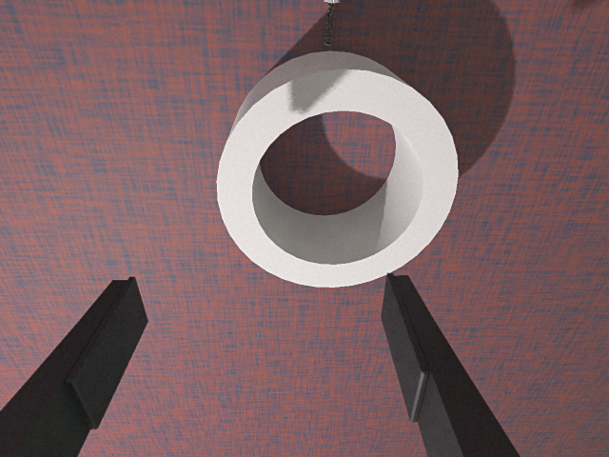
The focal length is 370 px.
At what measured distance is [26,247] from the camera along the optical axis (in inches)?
8.98

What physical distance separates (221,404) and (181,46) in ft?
0.933

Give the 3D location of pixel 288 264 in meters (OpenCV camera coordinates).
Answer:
(-0.008, 0.018, 0.184)

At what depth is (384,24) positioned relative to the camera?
0.561 feet

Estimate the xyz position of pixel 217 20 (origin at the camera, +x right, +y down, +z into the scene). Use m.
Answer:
(-0.039, -0.094, 0.167)

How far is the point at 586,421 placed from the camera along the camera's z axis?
36.8cm

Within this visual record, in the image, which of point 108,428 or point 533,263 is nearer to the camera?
point 533,263

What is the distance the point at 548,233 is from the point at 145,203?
0.253m

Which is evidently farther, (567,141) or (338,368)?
(338,368)

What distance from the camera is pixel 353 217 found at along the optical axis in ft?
0.711

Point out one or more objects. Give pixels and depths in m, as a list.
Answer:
- bolt [329,20]: 0.165 m

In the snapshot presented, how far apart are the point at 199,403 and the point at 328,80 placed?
0.296m

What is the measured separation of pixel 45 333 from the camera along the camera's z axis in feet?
0.883

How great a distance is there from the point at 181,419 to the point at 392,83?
1.093 ft

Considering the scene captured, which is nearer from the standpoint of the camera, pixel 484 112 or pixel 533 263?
pixel 484 112

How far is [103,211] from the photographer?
0.713 ft

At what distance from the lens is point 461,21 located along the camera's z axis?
172 millimetres

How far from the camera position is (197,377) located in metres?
0.304
